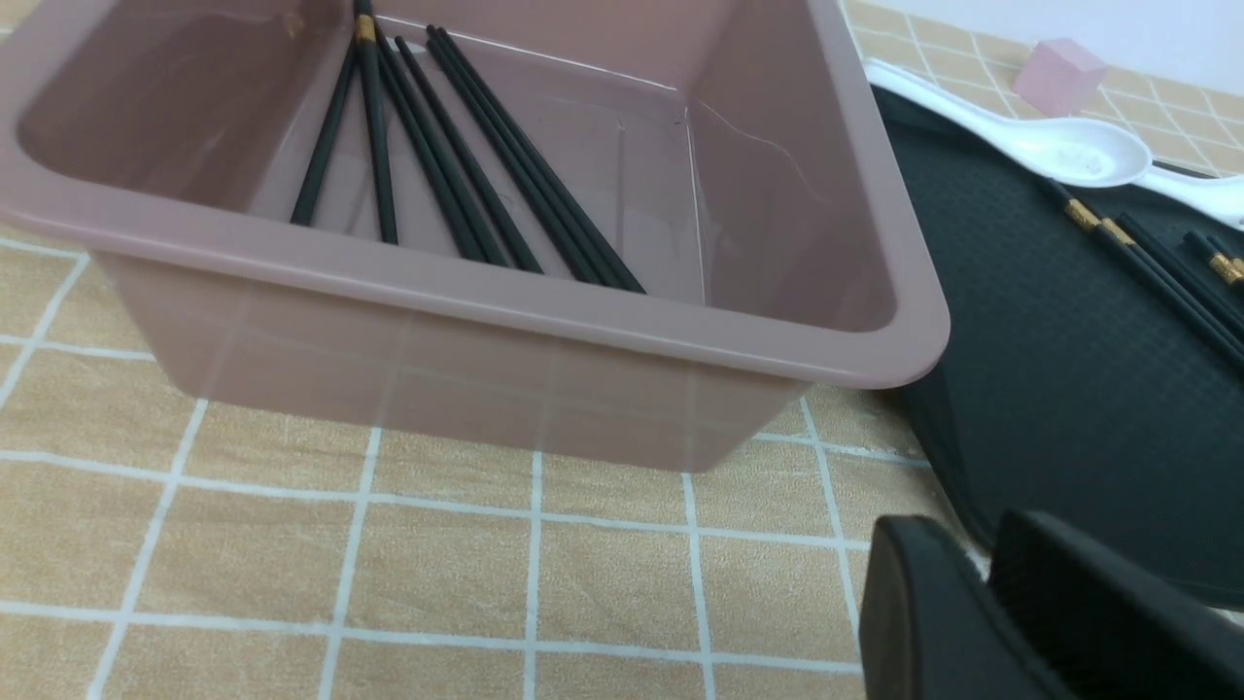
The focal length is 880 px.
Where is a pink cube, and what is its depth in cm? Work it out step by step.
Position in the image: (1060, 79)
Edges: (1039, 109), (1082, 46)
Apparent span = sqrt((1082 - 1039)**2 + (109 - 46)**2) = 76 px
Real span ~ 4.8 cm
Depth = focal length * real span / apparent span = 880 * 4.8 / 76 = 55.6 cm
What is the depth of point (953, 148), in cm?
48.8
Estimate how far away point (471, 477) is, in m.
0.258
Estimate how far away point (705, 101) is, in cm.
42.5
